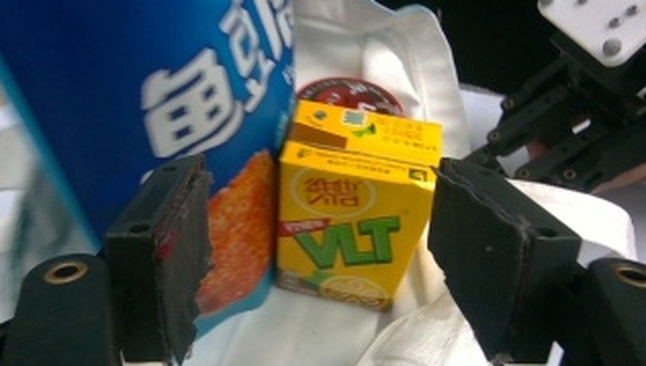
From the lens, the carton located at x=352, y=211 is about 19.3 centimetres away.
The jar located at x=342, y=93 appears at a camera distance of 25.6 centimetres.
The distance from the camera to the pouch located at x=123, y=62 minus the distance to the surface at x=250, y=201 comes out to -7.9 centimetres.
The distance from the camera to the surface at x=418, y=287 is 23.8 centimetres.
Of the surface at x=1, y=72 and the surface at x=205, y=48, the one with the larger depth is the surface at x=205, y=48.
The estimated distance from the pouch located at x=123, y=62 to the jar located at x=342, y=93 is 16.3 centimetres.
